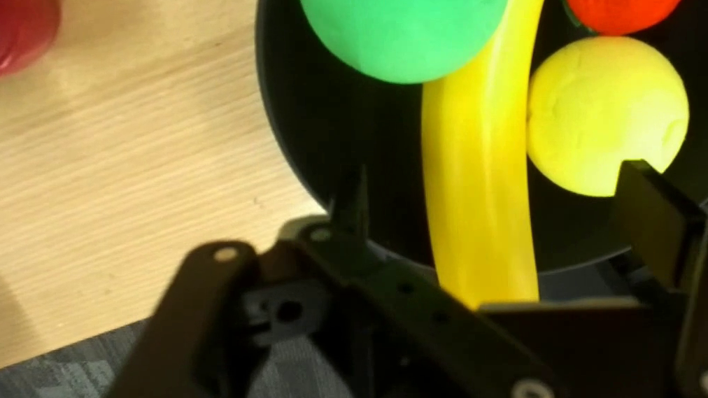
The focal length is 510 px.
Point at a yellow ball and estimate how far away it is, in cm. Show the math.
Location: (609, 103)
Edge pixels: (528, 116), (688, 116)
Size in the image = 688 − 528 = 160 px
Actual size ≈ 5.4 cm
Depth = focal length × actual size ÷ size in the image = 510 × 5.4 ÷ 160 = 17.2 cm
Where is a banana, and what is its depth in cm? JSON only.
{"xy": [476, 100], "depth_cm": 16.5}
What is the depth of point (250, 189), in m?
0.244
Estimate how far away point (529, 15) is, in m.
0.164
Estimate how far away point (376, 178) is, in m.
0.196
